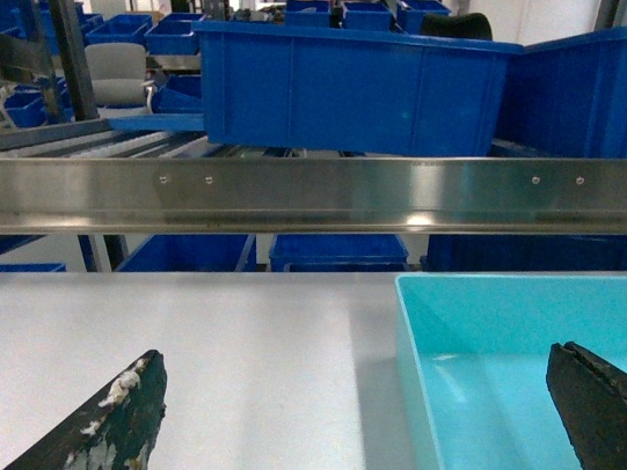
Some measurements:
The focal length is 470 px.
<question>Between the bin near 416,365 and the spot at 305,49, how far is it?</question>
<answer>49.0 cm.</answer>
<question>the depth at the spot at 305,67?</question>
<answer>67.8 cm.</answer>
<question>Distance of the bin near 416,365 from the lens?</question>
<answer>34.9 cm.</answer>
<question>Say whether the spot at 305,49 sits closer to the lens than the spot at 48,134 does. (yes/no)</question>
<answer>Yes.</answer>
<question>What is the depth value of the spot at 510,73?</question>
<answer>81.4 cm.</answer>
